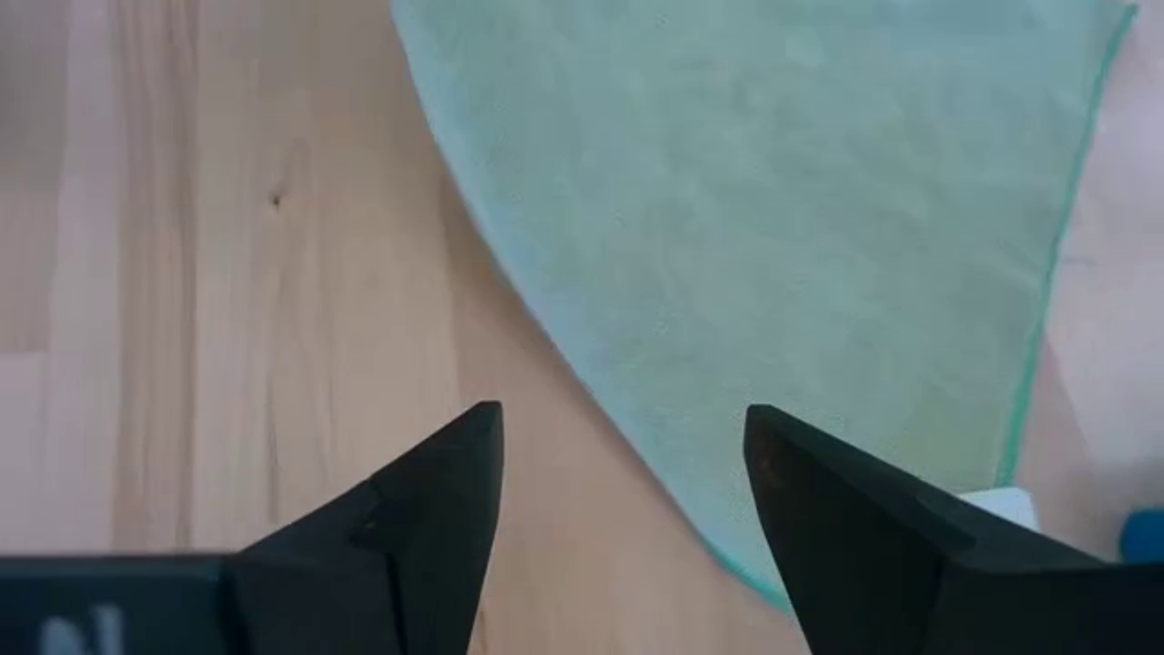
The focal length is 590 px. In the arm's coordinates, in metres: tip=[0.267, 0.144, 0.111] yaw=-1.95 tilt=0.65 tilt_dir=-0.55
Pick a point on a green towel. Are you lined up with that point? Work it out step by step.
Green towel: at (766, 175)
Where the gripper would land if it went straight down: (571, 462)
Gap right in the image ≈ 0.094 m
Gap up in the image ≈ 0.134 m
Image right, in the arm's axes = (cos(yaw), sin(yaw)) = (cos(-1.95), sin(-1.95)) = (-0.370, -0.929)
Image up, in the arm's axes = (-sin(yaw), cos(yaw)) = (0.929, -0.370)
Move = gap right × image right + gap up × image up = 0.094 × (-0.370, -0.929) + 0.134 × (0.929, -0.370) = (0.090, -0.137) m
New position = tip + move = (0.267, 0.144) + (0.090, -0.137) = (0.357, 0.007) m
Distance to move = √(0.090² + (-0.137)²) = 0.164 m
Lined up (within 0.02 m)? 0.164 ≥ 0.02, so no
